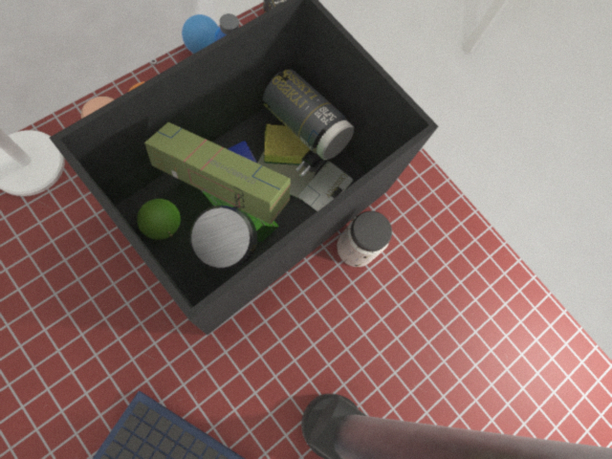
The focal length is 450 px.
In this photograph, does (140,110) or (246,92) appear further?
(246,92)

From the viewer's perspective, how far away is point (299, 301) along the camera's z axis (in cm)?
69.9

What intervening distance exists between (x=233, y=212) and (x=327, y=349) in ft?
0.860

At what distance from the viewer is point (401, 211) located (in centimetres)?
76.6

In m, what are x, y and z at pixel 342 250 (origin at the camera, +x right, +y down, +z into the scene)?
(0.057, 0.032, 0.694)

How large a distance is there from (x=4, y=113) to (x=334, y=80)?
83.6 cm

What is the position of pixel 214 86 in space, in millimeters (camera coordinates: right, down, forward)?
(-128, -200, 626)

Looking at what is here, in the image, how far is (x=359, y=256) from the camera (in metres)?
0.664

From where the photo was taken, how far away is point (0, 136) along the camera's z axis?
0.613 m

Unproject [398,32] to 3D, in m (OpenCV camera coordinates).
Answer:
(0.424, -0.908, 2.057)

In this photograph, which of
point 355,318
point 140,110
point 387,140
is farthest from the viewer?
point 355,318

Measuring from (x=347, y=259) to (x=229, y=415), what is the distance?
0.287 metres

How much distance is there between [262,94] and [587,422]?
28.98 inches

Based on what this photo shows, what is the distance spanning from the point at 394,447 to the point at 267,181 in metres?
0.311

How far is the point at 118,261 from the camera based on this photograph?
2.240 feet

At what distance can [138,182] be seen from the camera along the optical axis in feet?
2.279

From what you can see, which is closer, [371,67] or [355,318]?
[371,67]

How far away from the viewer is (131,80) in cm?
77.6

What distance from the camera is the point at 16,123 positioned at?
109.6 cm

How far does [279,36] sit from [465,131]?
1502 millimetres

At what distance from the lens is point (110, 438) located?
600mm

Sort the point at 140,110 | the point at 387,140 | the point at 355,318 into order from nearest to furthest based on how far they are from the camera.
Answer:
1. the point at 140,110
2. the point at 387,140
3. the point at 355,318
